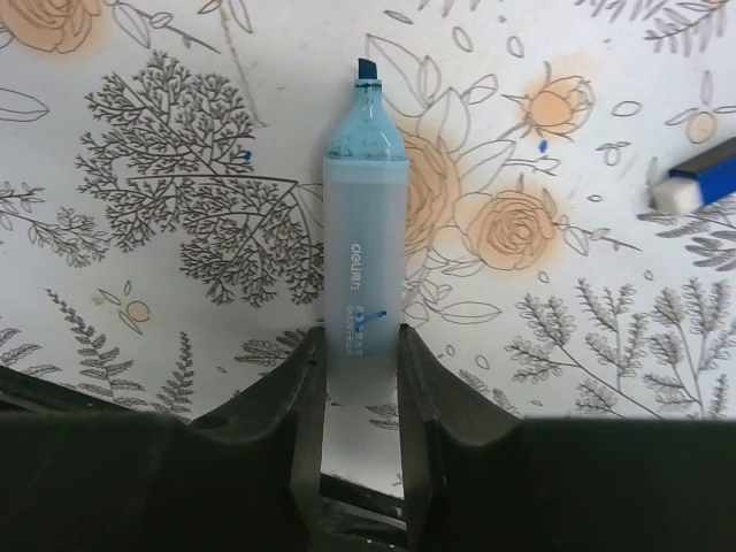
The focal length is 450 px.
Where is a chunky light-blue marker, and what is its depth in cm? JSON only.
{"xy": [366, 166], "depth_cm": 11.7}
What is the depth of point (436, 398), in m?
0.088
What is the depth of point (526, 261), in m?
0.149
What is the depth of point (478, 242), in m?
0.146
